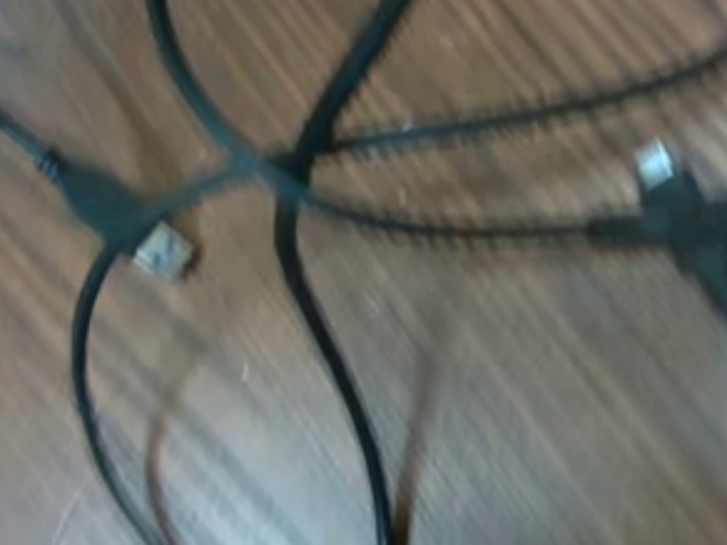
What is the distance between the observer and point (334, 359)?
0.214m

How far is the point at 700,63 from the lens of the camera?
188mm

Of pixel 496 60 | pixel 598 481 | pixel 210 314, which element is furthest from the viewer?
pixel 210 314

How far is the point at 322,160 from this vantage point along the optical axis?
0.726ft

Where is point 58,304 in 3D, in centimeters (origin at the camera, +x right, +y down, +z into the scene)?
(-9.4, 1.0, 25.1)

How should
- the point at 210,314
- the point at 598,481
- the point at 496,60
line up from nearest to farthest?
the point at 598,481, the point at 496,60, the point at 210,314

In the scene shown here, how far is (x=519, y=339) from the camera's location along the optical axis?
0.196m

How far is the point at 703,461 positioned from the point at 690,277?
4.2 centimetres

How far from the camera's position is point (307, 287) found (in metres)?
0.219

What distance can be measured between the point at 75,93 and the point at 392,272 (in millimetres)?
121

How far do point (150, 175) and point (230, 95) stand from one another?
34mm

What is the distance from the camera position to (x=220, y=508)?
0.222 metres

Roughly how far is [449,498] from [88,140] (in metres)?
0.154

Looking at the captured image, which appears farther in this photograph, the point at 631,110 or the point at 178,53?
the point at 178,53

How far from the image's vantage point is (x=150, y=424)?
0.234 m

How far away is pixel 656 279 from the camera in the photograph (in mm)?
186

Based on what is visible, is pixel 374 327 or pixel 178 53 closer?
pixel 374 327

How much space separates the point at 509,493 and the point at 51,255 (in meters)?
0.158

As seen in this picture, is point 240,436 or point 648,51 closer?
point 648,51

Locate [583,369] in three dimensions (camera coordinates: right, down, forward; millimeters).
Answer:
(52, 23, 190)

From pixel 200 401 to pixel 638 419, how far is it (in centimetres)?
11.9

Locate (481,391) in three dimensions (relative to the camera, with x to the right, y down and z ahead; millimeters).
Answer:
(29, 30, 198)

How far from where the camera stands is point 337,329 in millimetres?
215
